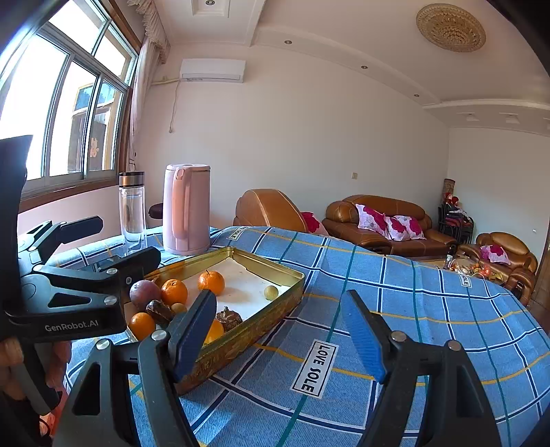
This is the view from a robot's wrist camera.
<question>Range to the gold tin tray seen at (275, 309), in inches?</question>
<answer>11.3</answer>
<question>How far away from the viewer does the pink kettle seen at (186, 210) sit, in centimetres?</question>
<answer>45.1</answer>
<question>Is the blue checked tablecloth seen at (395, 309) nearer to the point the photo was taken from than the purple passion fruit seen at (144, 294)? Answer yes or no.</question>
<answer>no</answer>
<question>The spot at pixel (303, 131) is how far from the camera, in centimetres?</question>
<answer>247.7</answer>
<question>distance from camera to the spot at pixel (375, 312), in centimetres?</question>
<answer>33.8</answer>
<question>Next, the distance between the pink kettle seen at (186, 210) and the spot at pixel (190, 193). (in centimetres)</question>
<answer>4.3</answer>
